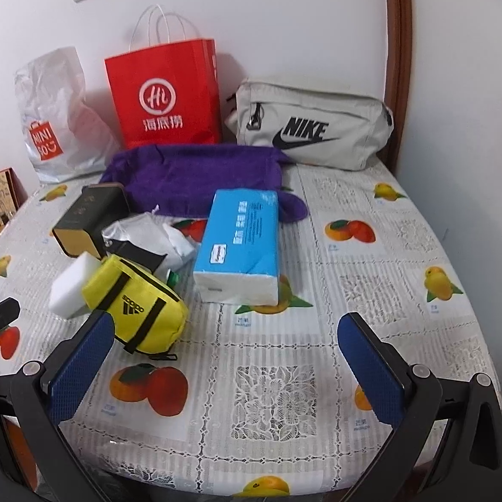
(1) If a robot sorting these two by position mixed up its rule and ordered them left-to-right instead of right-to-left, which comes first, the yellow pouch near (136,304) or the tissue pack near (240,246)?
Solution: the yellow pouch
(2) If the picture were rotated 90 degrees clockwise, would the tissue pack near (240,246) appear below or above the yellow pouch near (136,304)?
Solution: below
